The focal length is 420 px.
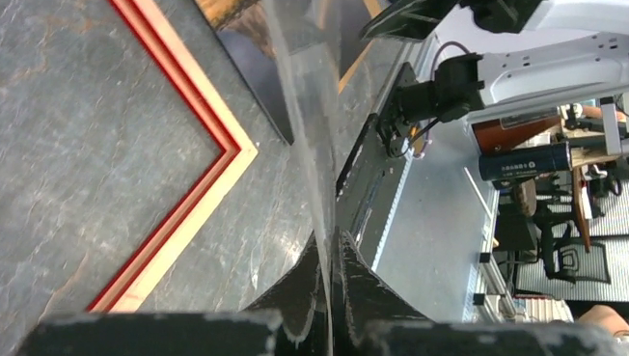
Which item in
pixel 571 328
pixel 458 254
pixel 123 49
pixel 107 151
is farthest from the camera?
pixel 458 254

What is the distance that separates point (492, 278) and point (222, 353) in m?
1.063

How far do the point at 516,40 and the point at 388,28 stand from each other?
67.8cm

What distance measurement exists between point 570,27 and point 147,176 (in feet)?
1.543

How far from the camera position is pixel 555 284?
12.129 ft

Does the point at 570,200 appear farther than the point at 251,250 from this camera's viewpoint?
Yes

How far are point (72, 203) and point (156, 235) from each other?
0.064 metres

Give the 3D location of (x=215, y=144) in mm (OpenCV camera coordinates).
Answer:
(-93, -32, 400)

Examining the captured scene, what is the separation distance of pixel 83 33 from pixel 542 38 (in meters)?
0.848

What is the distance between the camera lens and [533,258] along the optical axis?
3.750 m

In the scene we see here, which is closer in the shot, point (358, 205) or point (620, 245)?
point (358, 205)

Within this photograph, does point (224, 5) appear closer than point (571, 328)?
No

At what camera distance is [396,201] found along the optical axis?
0.664 meters

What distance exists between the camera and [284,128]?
1.560 ft

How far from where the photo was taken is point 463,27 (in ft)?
2.943

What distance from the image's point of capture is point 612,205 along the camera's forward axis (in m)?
3.659

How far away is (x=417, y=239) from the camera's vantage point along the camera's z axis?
708 millimetres

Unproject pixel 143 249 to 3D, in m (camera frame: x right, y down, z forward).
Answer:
(-0.130, 0.055, 0.324)

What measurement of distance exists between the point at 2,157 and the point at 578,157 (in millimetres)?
1117

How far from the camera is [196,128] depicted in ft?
1.265

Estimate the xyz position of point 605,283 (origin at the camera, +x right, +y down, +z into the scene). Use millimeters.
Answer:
(2603, 941, 3549)

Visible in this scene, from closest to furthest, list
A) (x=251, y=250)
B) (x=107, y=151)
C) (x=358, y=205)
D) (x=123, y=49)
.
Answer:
(x=107, y=151)
(x=123, y=49)
(x=251, y=250)
(x=358, y=205)

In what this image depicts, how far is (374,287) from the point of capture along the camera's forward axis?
92 mm
